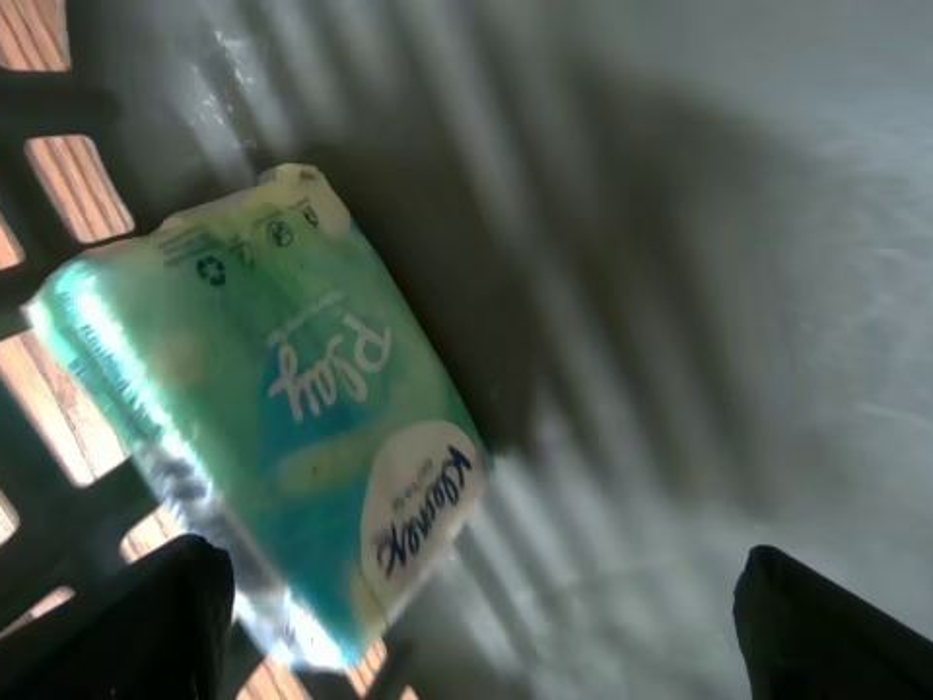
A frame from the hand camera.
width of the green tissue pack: 7 centimeters
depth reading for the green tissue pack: 9 centimeters
